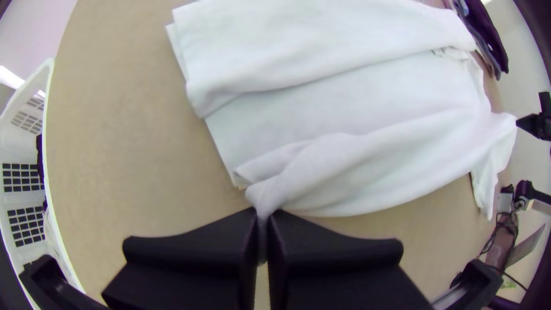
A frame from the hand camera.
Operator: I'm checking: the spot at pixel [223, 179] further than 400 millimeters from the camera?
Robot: No.
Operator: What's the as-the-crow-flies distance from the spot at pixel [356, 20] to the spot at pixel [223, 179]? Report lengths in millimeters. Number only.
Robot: 236
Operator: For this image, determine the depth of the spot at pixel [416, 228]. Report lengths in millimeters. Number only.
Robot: 180
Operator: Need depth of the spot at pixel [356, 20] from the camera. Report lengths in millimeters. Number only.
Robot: 176
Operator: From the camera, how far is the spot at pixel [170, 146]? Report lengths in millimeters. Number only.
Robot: 158
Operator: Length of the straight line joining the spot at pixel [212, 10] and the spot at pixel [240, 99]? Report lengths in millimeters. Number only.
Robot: 106
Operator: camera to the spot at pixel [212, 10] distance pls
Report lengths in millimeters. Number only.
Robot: 156
